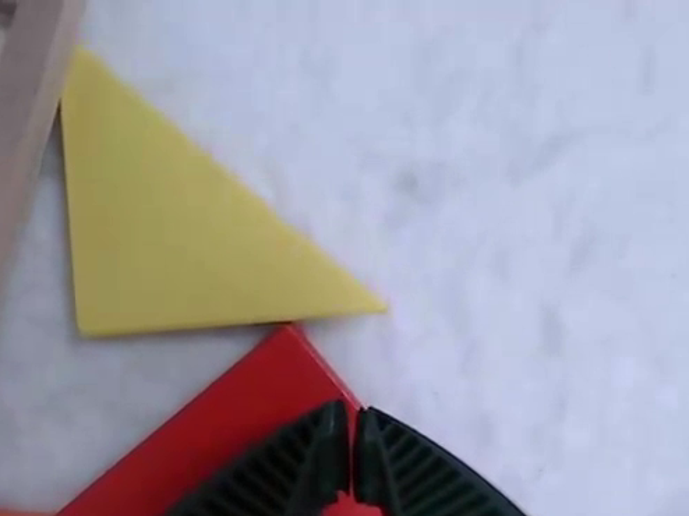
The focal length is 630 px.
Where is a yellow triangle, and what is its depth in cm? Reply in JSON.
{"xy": [177, 250], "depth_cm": 14.1}
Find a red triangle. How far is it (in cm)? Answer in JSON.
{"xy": [283, 380], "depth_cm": 14.2}
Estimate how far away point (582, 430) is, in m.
0.147
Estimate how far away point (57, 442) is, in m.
0.148
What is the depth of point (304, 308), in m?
0.141
